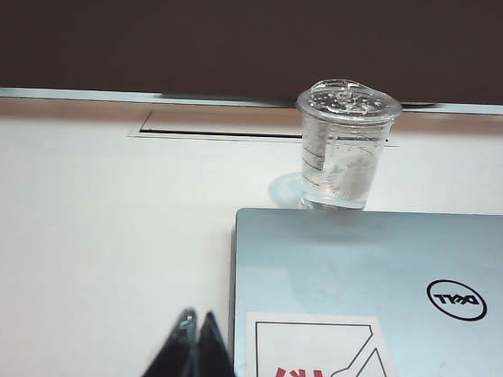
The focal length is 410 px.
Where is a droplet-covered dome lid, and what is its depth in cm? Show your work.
Location: (335, 99)
Edge pixels: (300, 96), (400, 105)
Span in pixels = sqrt((400 - 300)**2 + (105 - 96)**2) = 100 px
Real span ~ 9.0 cm
Depth = focal length * real span / span in pixels = 410 * 9.0 / 100 = 36.9 cm
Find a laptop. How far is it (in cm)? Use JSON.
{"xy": [431, 278], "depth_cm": 31.8}
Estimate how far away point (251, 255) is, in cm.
33.7
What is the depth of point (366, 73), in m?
0.682
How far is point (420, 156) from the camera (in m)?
0.565
